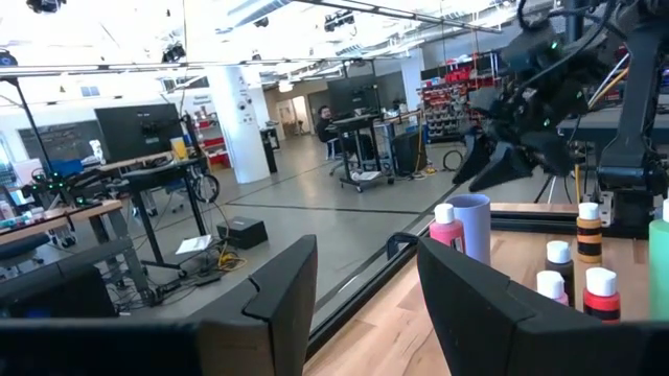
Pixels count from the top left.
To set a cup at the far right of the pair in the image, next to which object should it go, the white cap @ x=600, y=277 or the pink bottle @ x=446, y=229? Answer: The white cap.
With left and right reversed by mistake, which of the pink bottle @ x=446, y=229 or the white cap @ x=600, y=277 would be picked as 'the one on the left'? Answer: The white cap.
